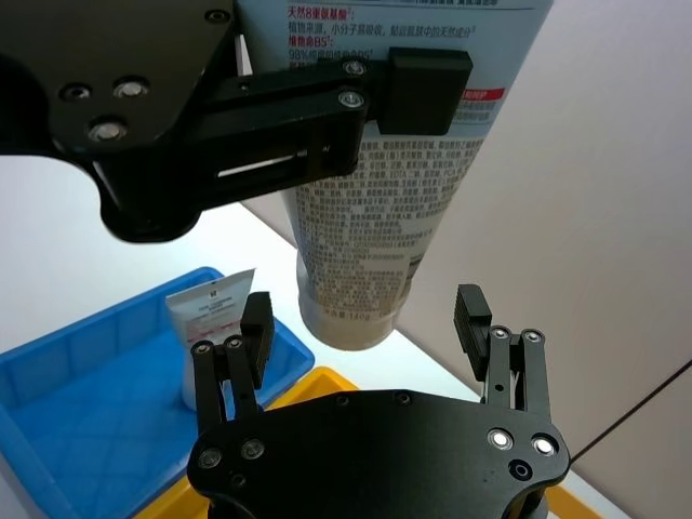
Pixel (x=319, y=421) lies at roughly 10 centimetres from the camera.
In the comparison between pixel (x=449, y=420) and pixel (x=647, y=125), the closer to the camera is pixel (x=449, y=420).
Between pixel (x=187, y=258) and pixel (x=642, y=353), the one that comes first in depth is pixel (x=642, y=353).
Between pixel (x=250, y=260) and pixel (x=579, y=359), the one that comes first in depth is pixel (x=579, y=359).
